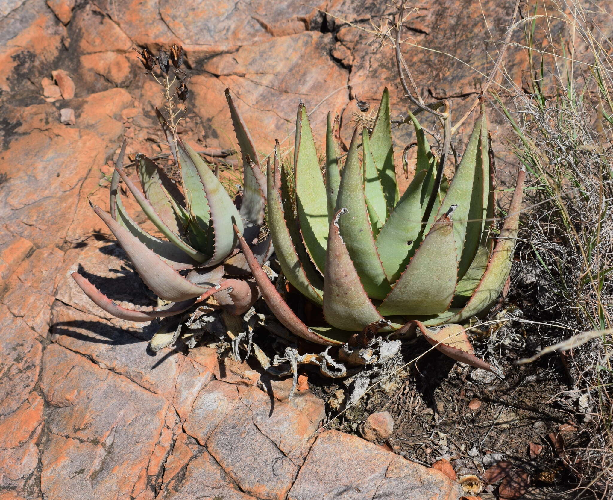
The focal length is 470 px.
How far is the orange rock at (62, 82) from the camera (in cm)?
378.1
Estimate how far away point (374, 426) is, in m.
1.901
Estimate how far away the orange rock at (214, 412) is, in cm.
209.4
